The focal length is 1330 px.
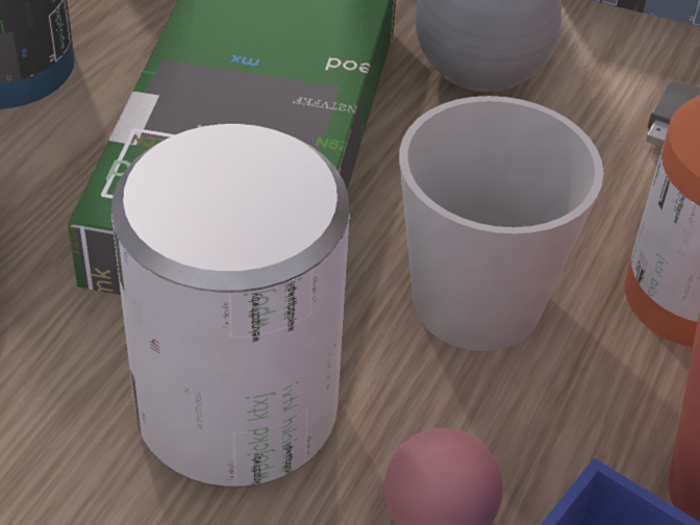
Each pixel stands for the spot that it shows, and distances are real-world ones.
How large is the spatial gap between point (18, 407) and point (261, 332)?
5.10 inches

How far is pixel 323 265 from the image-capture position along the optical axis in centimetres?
40.1

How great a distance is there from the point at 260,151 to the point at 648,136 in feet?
0.784

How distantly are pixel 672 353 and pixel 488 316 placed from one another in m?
0.079

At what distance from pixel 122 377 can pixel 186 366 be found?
0.089 meters

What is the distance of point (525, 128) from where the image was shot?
0.505 metres

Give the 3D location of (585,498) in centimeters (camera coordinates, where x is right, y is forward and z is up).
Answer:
(7.6, 42.9, -7.6)

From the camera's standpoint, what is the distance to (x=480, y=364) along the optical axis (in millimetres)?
510

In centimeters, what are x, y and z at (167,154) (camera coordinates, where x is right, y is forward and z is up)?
(-5.8, 42.1, 3.4)

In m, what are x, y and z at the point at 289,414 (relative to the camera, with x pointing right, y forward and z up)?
(-0.020, 0.440, -0.050)

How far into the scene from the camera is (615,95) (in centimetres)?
62.7

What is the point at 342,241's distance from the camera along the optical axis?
40.8cm

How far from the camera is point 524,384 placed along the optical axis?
50.4cm

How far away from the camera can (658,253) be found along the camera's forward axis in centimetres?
50.2

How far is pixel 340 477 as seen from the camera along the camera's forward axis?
1.546 feet

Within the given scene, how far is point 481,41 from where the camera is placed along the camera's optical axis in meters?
0.579
